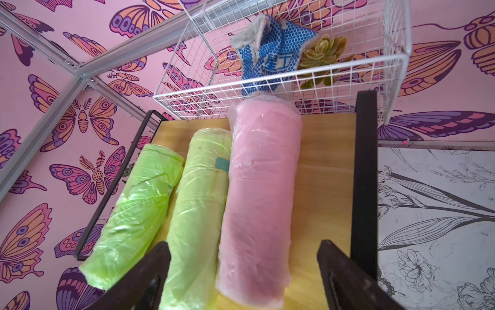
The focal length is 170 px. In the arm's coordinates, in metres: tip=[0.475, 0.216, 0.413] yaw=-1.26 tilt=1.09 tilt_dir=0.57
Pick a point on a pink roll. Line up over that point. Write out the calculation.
Pink roll: pixel (259, 193)
Spot straight below the gripper: (253, 253)
Gap right in the image ≈ 0.006 m
Gap up in the image ≈ 0.033 m
Image right, in the arm's axes = (cos(yaw), sin(yaw)) = (cos(-1.26), sin(-1.26)) = (0.306, -0.952)
Image up, in the arm's axes = (-sin(yaw), cos(yaw)) = (0.952, 0.306)
Move = gap right * image right + gap up * image up = 0.006 * (0.306, -0.952) + 0.033 * (0.952, 0.306) = (0.033, 0.004) m
New position = tip + move = (0.475, 0.216) + (0.033, 0.004) = (0.508, 0.220) m
Length of the move = sqrt(0.033^2 + 0.004^2) = 0.033 m
Already lined up (within 0.02 m)? 0.033 >= 0.02, so no
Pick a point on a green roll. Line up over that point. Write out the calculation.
Green roll: pixel (198, 209)
Spot straight below the gripper: (253, 253)
Gap right in the image ≈ -0.040 m
Gap up in the image ≈ 0.028 m
Image right, in the arm's axes = (cos(yaw), sin(yaw)) = (cos(-1.26), sin(-1.26)) = (0.306, -0.952)
Image up, in the arm's axes = (-sin(yaw), cos(yaw)) = (0.952, 0.306)
Move = gap right * image right + gap up * image up = -0.040 * (0.306, -0.952) + 0.028 * (0.952, 0.306) = (0.014, 0.047) m
New position = tip + move = (0.475, 0.216) + (0.014, 0.047) = (0.489, 0.263) m
Length of the move = sqrt(0.014^2 + 0.047^2) = 0.049 m
Already lined up (within 0.02 m)? 0.049 >= 0.02, so no
